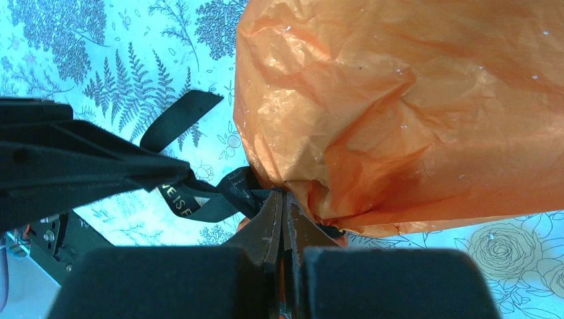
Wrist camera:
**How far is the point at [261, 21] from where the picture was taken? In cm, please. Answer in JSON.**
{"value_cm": 13.9}

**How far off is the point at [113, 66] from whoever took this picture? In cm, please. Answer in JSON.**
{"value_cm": 28.5}

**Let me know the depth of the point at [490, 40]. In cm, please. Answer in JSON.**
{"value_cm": 13.1}

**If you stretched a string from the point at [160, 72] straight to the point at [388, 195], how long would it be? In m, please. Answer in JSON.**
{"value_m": 0.228}

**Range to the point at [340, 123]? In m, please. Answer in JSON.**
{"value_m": 0.132}

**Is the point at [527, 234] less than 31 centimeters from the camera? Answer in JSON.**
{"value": true}

